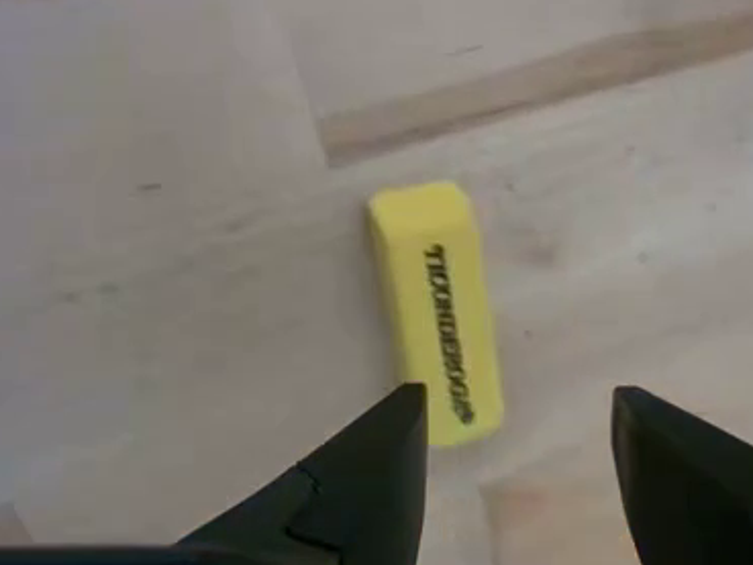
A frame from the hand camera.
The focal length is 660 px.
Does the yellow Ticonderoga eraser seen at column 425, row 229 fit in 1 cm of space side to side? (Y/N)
N
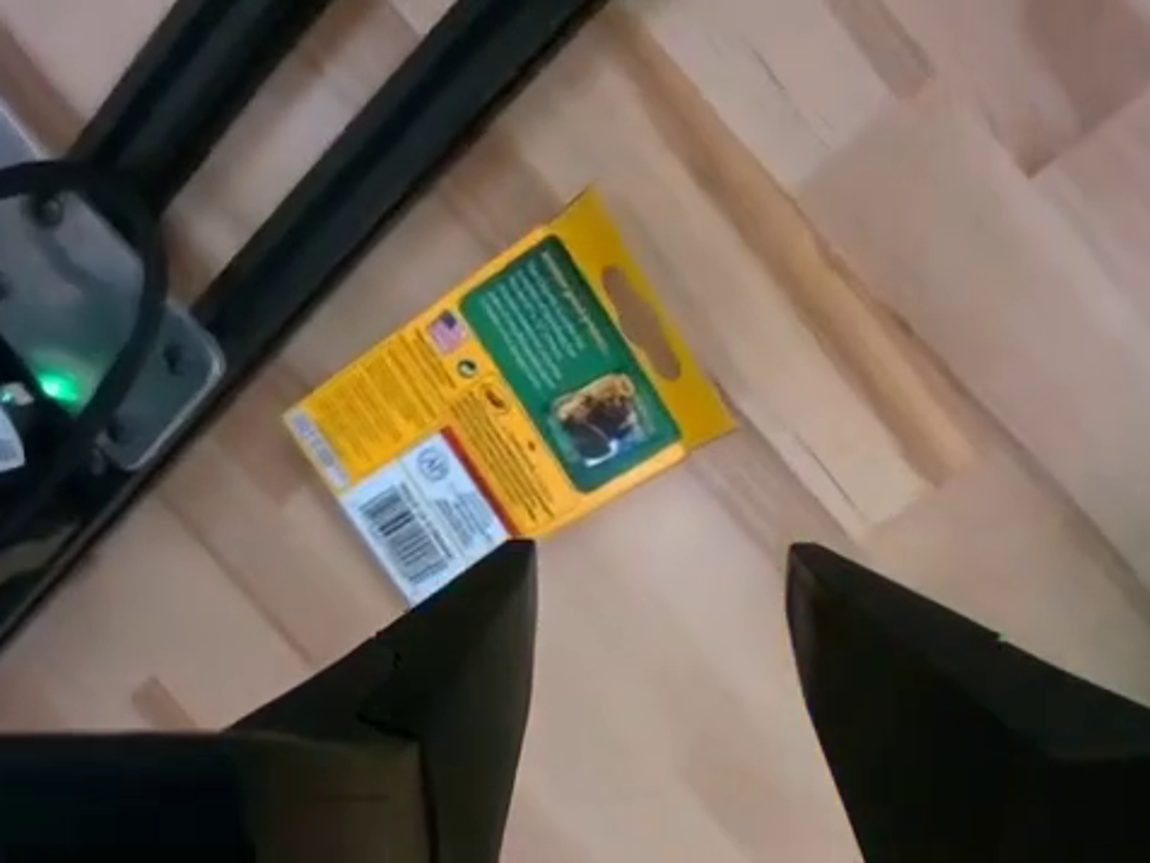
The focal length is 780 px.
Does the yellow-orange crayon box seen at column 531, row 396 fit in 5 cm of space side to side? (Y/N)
N
